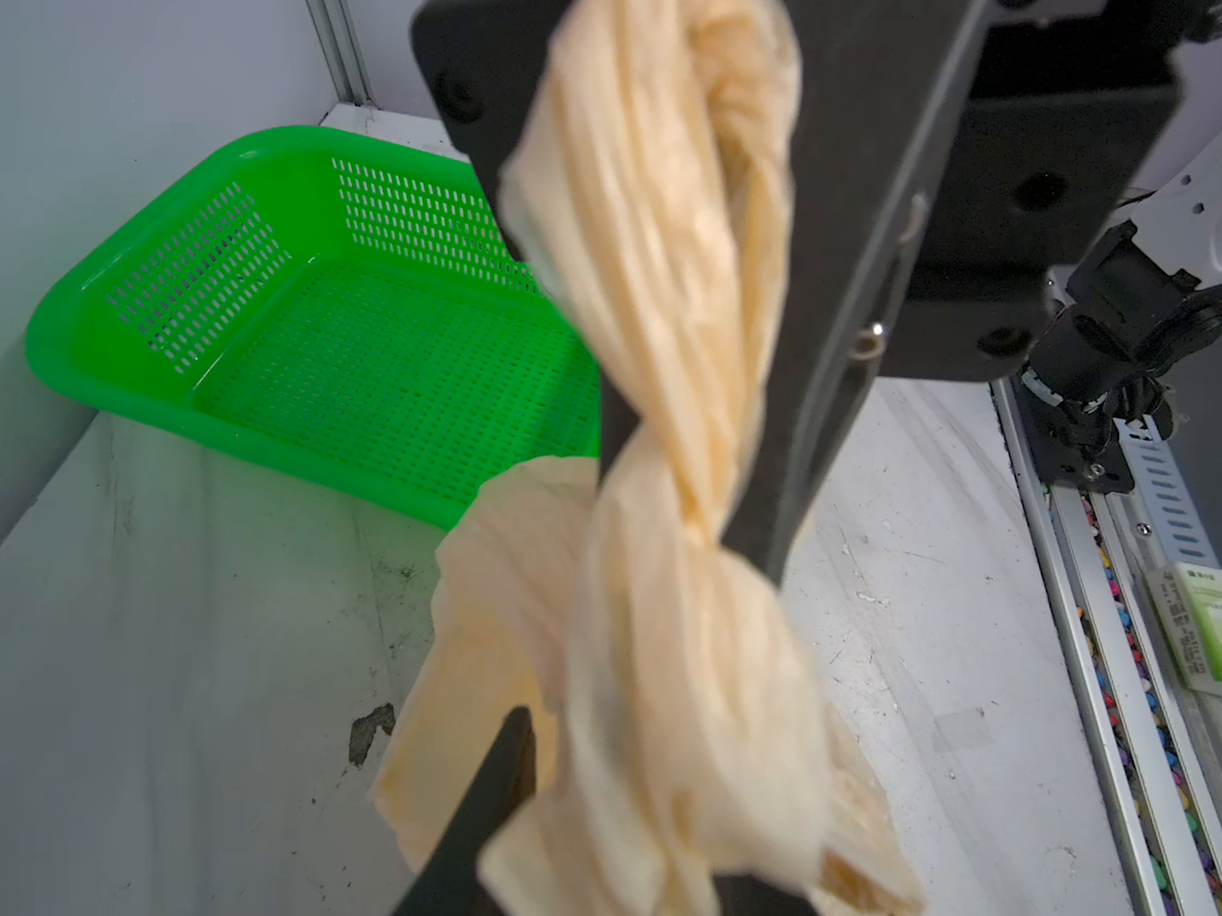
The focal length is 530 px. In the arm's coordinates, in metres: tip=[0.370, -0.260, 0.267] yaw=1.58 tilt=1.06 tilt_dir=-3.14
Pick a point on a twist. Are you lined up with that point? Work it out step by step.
Twist: at (673, 315)
Going straight down, the gripper lands at: (599, 795)
Offset right in the image ≈ 0.004 m
Offset up in the image ≈ 0.023 m
Image right, in the arm's axes = (cos(yaw), sin(yaw)) = (cos(1.58), sin(1.58)) = (-0.009, 1.000)
Image up, in the arm's axes = (-sin(yaw), cos(yaw)) = (-1.000, -0.009)
Move = offset right × image right + offset up × image up = 0.004 × (-0.009, 1.000) + 0.023 × (-1.000, -0.009) = (-0.023, 0.004) m
New position = tip + move = (0.370, -0.260) + (-0.023, 0.004) = (0.347, -0.256) m
Distance to move = √((-0.023)² + 0.004²) = 0.023 m
Lined up (within 0.02 m)? 0.023 ≥ 0.02, so no
